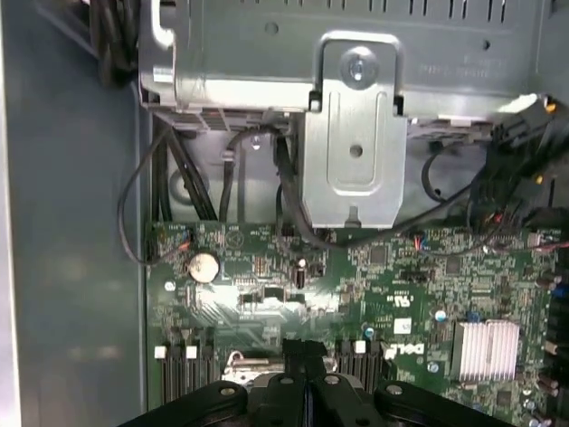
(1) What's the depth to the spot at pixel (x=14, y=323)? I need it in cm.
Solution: 10.7 cm
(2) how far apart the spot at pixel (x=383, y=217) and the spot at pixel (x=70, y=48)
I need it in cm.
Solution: 15.3 cm
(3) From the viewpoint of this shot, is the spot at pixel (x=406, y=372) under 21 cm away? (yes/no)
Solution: no
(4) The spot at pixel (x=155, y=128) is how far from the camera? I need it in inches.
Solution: 9.2 in
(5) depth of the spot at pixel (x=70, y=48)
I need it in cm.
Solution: 14.3 cm
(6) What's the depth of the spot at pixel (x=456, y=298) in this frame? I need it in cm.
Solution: 27.0 cm
